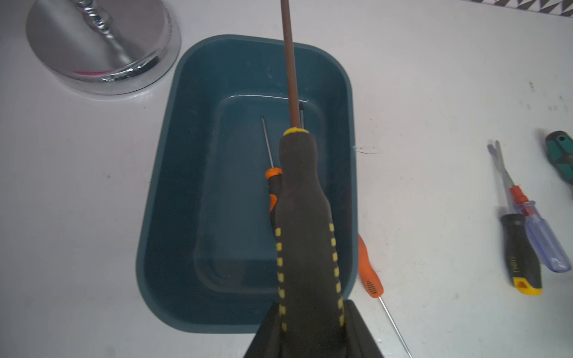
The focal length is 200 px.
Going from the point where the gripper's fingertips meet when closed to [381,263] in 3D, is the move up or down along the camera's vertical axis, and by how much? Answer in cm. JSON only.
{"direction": "down", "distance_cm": 2.9}

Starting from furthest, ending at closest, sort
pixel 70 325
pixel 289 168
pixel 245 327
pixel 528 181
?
pixel 528 181 > pixel 70 325 > pixel 245 327 > pixel 289 168

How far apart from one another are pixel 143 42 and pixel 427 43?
16.12 inches

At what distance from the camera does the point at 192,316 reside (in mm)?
144

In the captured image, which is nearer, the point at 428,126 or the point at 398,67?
the point at 428,126

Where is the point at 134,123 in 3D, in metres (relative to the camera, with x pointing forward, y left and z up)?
(0.235, 0.196, 0.073)

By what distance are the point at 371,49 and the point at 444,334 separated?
14.58 inches

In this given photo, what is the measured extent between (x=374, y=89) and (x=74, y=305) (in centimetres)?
41.4

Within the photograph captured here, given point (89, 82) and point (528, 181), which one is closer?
point (89, 82)

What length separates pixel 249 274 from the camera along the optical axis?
206 mm

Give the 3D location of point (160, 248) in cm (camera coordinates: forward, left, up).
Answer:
(17.0, 12.0, -4.7)

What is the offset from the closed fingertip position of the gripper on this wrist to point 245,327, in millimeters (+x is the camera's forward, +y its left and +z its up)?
(45, 39, -40)

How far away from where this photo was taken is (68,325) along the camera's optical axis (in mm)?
184

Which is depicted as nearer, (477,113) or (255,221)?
(255,221)

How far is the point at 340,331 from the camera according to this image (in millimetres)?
75

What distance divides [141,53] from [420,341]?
434 mm

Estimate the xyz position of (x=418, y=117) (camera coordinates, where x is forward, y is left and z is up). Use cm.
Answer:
(29.0, -17.0, 9.7)

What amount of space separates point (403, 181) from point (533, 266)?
0.163 meters

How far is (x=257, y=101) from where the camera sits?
0.843 feet

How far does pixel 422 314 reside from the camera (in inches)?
8.78

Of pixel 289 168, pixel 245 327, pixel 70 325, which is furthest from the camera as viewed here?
pixel 70 325

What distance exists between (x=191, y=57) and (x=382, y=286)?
29.3cm

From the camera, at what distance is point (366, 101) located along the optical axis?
0.940ft

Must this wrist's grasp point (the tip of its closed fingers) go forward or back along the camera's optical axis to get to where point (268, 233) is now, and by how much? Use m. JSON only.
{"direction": "forward", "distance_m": 0.124}

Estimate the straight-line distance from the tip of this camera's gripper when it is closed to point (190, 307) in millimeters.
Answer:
111

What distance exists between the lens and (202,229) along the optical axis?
0.697 ft

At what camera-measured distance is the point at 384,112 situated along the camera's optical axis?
28.5cm
